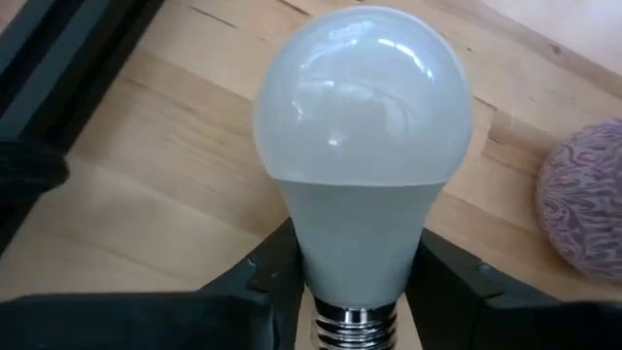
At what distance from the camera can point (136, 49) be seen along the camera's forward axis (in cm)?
10.7

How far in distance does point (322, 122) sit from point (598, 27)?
143 mm

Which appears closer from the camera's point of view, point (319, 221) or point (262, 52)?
point (319, 221)

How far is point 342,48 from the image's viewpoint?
0.063 metres

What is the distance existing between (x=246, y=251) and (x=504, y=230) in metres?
0.091

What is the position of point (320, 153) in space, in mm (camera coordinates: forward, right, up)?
(65, 1, 5)

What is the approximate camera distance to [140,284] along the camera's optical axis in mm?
97

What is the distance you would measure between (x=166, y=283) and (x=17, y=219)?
1.89 inches

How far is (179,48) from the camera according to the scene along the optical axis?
10.9 centimetres

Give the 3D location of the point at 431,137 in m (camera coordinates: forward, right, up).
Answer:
(0.065, 0.024, 0.008)

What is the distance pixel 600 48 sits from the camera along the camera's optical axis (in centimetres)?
12.9

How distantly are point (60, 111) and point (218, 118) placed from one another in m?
0.044

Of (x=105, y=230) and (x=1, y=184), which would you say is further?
(x=105, y=230)

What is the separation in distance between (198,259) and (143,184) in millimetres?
30

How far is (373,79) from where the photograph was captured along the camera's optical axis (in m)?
0.063

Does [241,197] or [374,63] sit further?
[241,197]

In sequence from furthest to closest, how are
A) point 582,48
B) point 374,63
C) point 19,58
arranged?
1. point 582,48
2. point 19,58
3. point 374,63

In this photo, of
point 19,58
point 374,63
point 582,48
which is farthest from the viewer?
point 582,48

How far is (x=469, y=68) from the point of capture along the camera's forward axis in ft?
0.395

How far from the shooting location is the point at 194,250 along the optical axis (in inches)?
3.93

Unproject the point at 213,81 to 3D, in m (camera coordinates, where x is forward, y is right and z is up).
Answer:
(0.109, -0.035, 0.034)

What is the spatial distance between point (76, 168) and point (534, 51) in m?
0.173

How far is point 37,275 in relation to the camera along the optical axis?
0.094 meters
